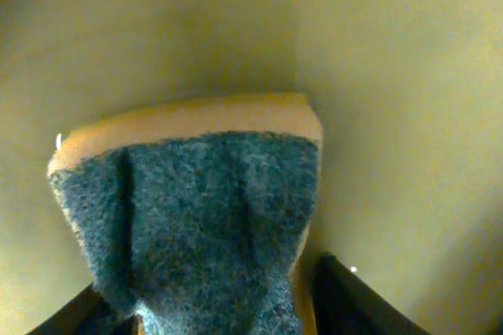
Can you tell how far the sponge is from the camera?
0.067 meters
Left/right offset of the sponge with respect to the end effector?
left: 0.003 meters
